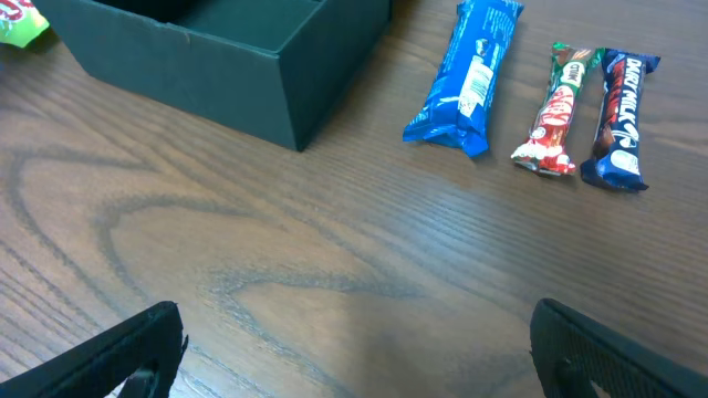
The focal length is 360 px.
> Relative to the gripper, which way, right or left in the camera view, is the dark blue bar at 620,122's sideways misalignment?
right
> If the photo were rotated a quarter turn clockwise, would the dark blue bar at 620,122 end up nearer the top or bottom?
bottom
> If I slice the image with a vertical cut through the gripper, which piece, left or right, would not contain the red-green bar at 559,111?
left
